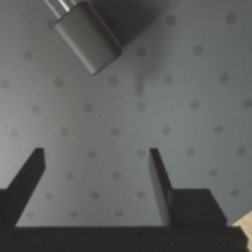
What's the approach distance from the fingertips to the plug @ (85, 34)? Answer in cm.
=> 3 centimetres.
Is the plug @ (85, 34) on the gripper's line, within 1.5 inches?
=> No.
